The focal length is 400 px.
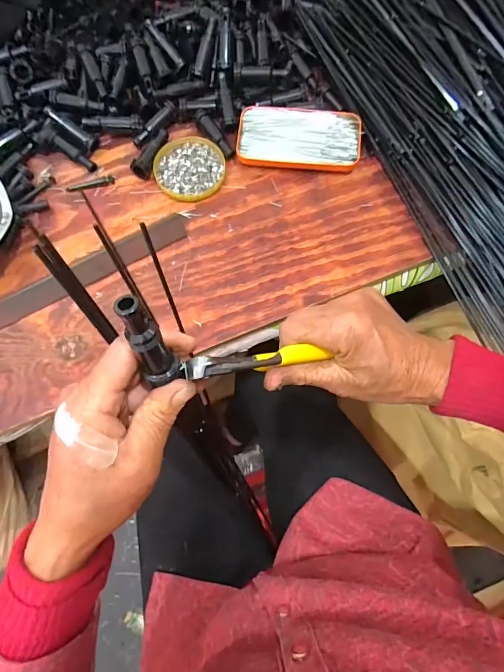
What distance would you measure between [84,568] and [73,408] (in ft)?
0.341

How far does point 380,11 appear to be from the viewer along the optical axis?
469mm

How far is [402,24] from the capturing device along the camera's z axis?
0.462 meters

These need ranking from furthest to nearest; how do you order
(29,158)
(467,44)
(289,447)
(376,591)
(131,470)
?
1. (289,447)
2. (29,158)
3. (467,44)
4. (376,591)
5. (131,470)

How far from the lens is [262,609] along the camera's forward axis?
1.161 ft

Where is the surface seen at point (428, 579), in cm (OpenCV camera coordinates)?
(16.7, 23.1, 38.0)

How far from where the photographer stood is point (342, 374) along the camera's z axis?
0.284m

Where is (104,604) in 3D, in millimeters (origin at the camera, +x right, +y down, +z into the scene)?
(-370, 671, 1002)

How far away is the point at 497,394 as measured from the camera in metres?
0.267

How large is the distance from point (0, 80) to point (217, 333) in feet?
1.368

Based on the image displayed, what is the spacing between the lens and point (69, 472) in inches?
8.78

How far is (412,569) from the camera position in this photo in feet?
1.297

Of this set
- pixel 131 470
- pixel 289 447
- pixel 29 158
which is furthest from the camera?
pixel 289 447

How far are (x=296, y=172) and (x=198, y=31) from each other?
0.736 ft

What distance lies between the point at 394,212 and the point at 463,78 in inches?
6.20

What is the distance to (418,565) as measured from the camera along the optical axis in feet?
1.306

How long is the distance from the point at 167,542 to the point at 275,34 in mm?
670

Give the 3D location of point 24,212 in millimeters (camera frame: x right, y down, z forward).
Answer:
(-271, -148, 478)

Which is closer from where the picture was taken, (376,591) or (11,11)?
(376,591)

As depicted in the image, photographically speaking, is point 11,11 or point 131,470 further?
point 11,11

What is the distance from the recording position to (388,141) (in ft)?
1.544

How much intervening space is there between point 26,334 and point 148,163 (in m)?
0.241

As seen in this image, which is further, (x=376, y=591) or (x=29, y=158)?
(x=29, y=158)
